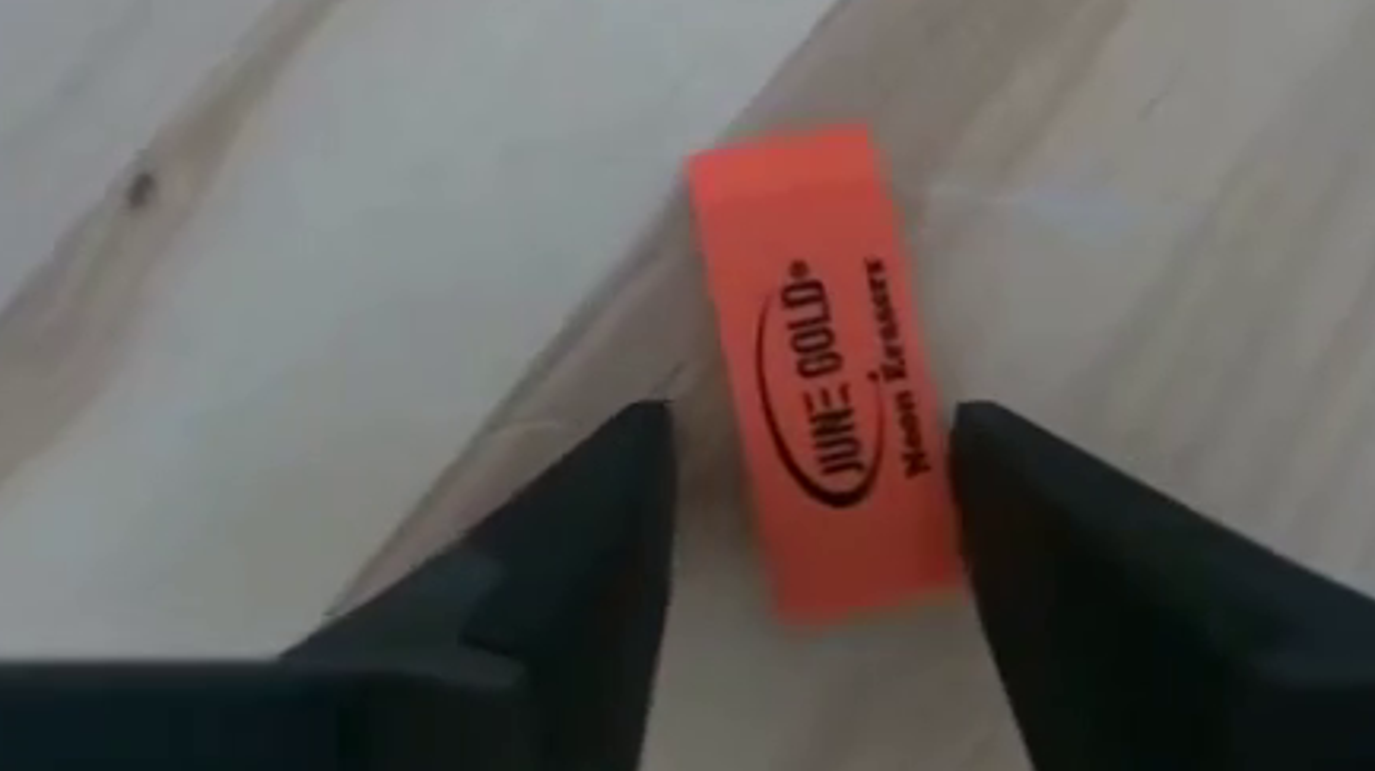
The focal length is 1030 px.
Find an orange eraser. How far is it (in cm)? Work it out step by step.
Location: (811, 280)
Edge pixels: (779, 137), (877, 603)
Span in the image = sqrt((877 - 779)**2 + (603 - 137)**2) = 476 px
True span ~ 4.7 cm
Depth = focal length * true span / span in the image = 1030 * 4.7 / 476 = 10.2 cm
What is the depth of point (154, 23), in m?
0.10
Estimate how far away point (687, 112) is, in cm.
10.7
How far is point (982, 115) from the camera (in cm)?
10.9
